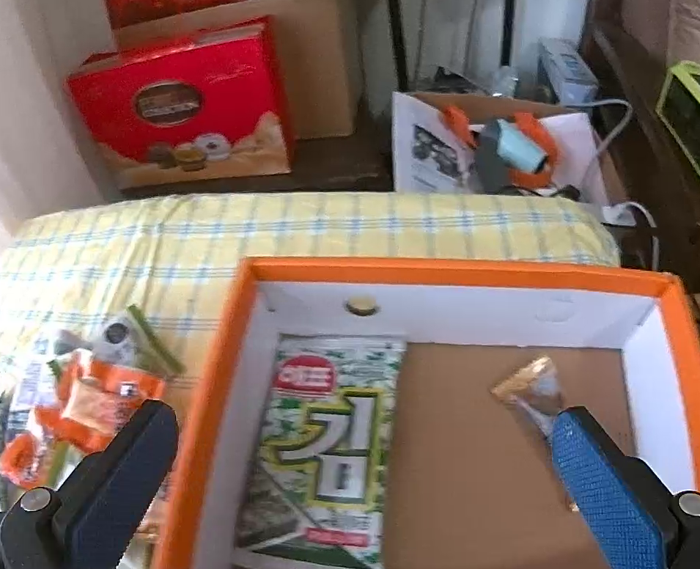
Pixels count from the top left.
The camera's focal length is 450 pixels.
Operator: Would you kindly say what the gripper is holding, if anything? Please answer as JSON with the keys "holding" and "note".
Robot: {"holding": null, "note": "The jaws are wide apart with nothing gripped between them."}
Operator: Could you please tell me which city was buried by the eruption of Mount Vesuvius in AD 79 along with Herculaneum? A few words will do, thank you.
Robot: Pompeii
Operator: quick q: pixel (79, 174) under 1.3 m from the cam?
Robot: Yes.
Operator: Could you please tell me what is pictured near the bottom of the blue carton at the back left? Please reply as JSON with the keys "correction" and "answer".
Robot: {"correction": "The carton at the back left is red, not blue.", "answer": "Small round items that look like snacks or cakes are pictured near its bottom."}
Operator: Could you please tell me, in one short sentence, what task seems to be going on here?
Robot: Packaged snacks seem to be being moved into or out of an open box.
